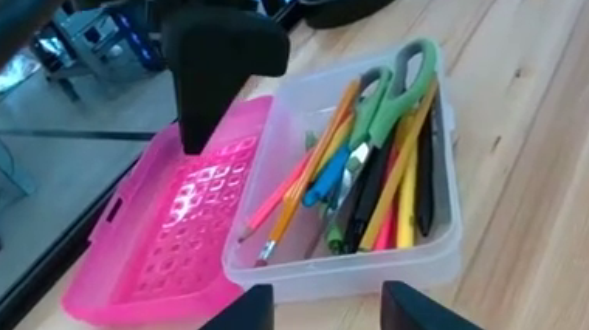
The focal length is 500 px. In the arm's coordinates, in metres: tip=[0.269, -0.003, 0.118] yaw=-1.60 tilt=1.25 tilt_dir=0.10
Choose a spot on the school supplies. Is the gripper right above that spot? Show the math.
School supplies: at (366, 169)
Going straight down, the gripper lands: below the picture
Error right in the picture ≈ 0.005 m
Error up in the picture ≈ 0.193 m
Picture right, in the arm's axes = (cos(yaw), sin(yaw)) = (cos(-1.60), sin(-1.60)) = (-0.029, -1.000)
Picture up, in the arm's axes = (-sin(yaw), cos(yaw)) = (1.000, -0.029)
Move = error right × picture right + error up × picture up = 0.005 × (-0.029, -1.000) + 0.193 × (1.000, -0.029) = (0.193, -0.011) m
Goal = tip + move = (0.269, -0.003) + (0.193, -0.011) = (0.462, -0.014) m
Distance to move = √(0.193² + (-0.011)²) = 0.193 m
Lined up (within 0.02 m)? 0.193 ≥ 0.02, so no
